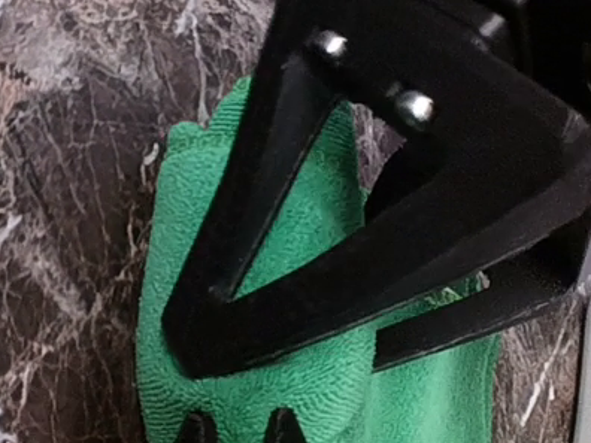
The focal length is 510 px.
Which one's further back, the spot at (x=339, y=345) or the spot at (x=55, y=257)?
spot at (x=55, y=257)
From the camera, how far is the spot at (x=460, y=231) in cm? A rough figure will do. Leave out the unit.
7
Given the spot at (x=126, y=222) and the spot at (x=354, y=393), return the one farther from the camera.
spot at (x=126, y=222)
